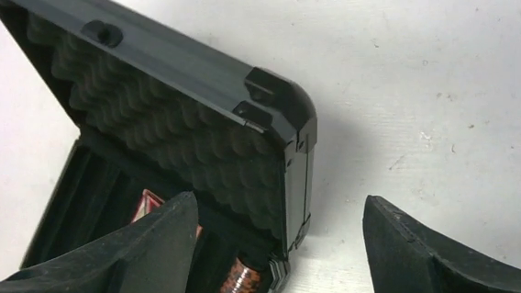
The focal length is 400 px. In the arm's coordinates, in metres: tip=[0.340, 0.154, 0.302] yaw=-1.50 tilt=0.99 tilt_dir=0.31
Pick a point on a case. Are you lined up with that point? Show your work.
Case: at (196, 124)
Going straight down, the gripper lands at: (378, 187)
Offset right in the picture ≈ -0.121 m
Offset up in the picture ≈ 0.053 m
Picture right, in the arm's axes = (cos(yaw), sin(yaw)) = (cos(-1.50), sin(-1.50)) = (0.071, -0.997)
Picture up, in the arm's axes = (-sin(yaw), cos(yaw)) = (0.997, 0.071)
Move = offset right × picture right + offset up × picture up = -0.121 × (0.071, -0.997) + 0.053 × (0.997, 0.071) = (0.044, 0.124) m
Goal = tip + move = (0.340, 0.154) + (0.044, 0.124) = (0.384, 0.278) m
Length of the move = √(0.044² + 0.124²) = 0.132 m
Lined up (within 0.02 m)? 0.132 ≥ 0.02, so no
